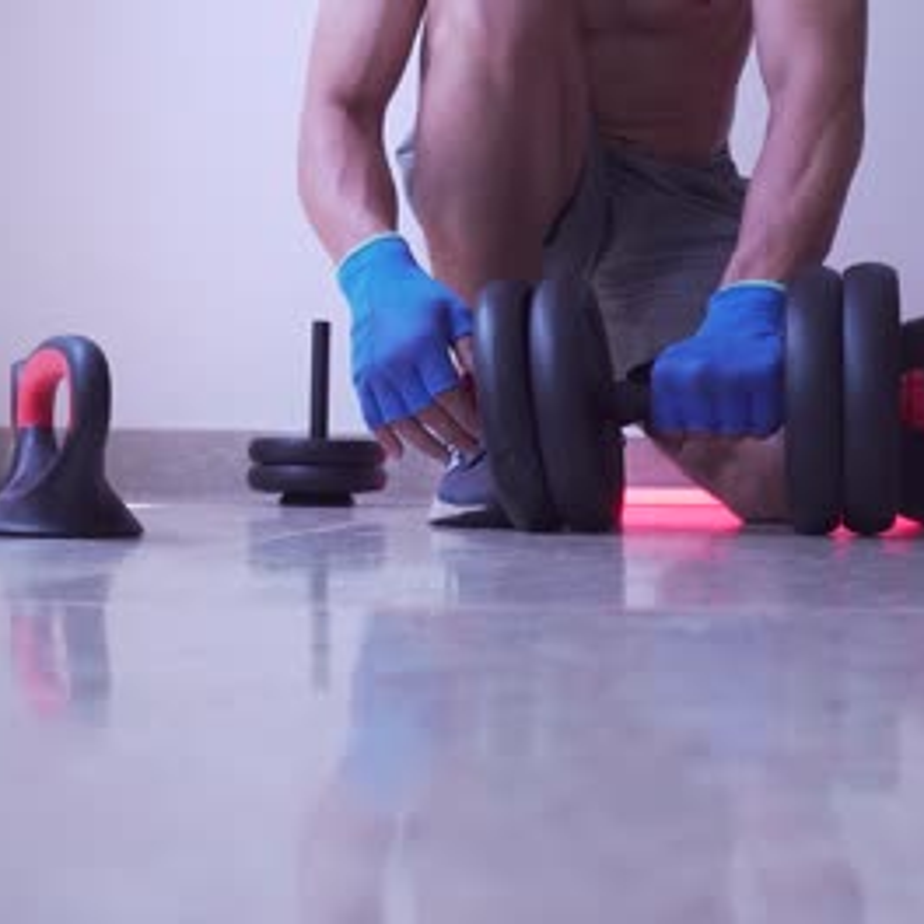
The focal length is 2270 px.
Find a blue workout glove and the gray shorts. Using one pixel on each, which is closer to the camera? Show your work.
Blue workout glove: at (397, 330), depth: about 172.9 cm
Gray shorts: at (645, 243), depth: about 221.7 cm
Compare the depths: 172.9 < 221.7
Closer: blue workout glove
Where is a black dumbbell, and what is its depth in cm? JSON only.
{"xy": [834, 411], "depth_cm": 160.3}
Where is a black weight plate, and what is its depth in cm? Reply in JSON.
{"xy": [873, 397], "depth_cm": 158.4}
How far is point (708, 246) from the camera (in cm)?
223.1
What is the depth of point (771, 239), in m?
1.845
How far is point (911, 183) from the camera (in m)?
2.955
